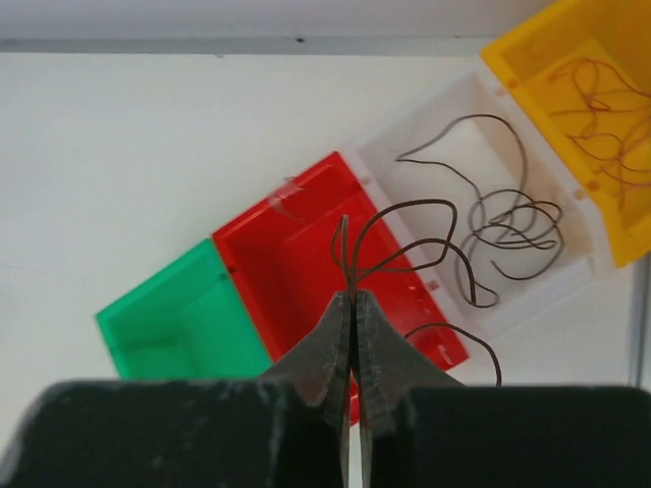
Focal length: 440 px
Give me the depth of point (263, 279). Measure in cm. About 36.6 cm from the camera.
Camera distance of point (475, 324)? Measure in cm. Close to 30.9 cm.
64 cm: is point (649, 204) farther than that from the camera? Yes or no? No.
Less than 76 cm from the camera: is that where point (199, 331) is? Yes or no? Yes.
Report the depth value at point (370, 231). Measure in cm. 34.5 cm or so.
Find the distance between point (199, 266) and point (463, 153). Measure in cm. About 24.4 cm, straight-line.
